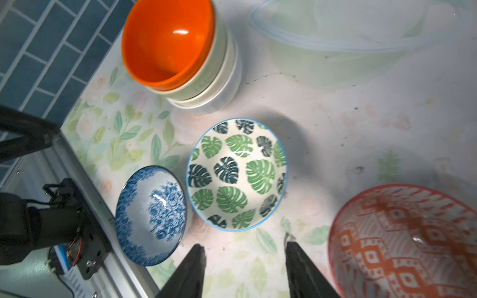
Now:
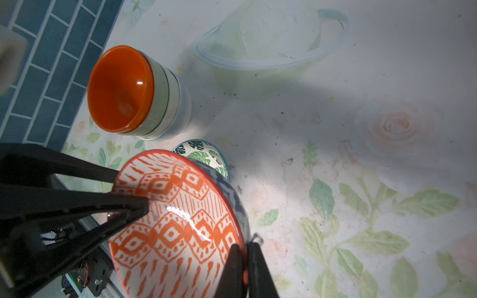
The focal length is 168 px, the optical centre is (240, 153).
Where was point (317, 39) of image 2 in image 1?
[418, 25]
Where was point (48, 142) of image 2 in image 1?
[59, 96]
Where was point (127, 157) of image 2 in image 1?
[147, 127]
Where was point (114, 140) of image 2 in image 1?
[135, 105]
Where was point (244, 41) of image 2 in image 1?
[315, 15]
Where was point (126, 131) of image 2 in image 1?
[163, 89]
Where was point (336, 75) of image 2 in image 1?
[440, 74]
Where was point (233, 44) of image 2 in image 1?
[301, 16]
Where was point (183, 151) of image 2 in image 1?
[225, 131]
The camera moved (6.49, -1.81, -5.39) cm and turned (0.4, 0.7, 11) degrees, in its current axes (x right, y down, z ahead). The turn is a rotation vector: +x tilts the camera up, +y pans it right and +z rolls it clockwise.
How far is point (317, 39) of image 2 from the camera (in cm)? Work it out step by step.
Match in image 1: (418, 25)
Lens distortion: small, but non-square pixels can throw off triangulation
Depth by eye: about 26.7 cm
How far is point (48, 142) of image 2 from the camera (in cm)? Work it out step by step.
Match in image 1: (59, 96)
Lens distortion: small
With the camera's turn undone = (59, 96) rotated by (-0.4, -0.7, -11) degrees = (47, 133)
Shift in y = 133 - 142 = -9 px, too small to triangulate
Depth by eye: about 48.5 cm
